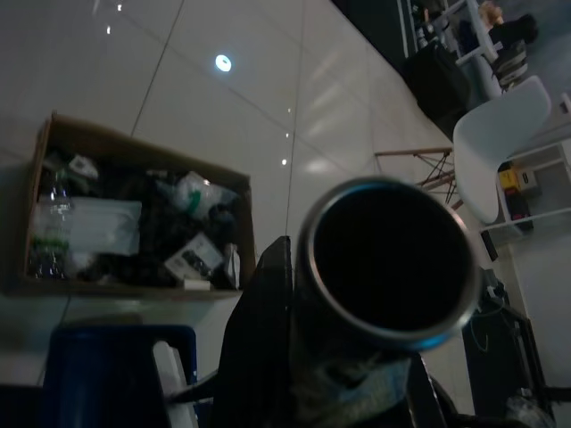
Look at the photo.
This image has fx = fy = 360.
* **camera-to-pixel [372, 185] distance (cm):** 7.4
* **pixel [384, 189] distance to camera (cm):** 7.5
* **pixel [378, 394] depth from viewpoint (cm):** 7.6
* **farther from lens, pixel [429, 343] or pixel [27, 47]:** pixel [27, 47]
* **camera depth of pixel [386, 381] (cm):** 7.3
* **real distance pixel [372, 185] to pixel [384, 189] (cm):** 0.3
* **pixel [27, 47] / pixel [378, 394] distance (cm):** 108.0
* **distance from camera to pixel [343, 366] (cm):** 6.7
